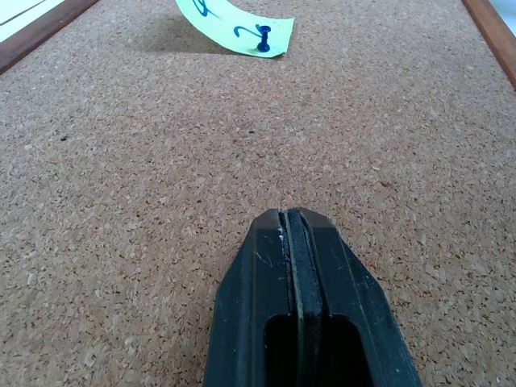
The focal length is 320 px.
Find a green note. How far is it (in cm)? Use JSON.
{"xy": [230, 26], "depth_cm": 19.4}
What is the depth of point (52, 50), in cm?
17.5
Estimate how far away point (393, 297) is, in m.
0.093
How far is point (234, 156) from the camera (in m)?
0.128
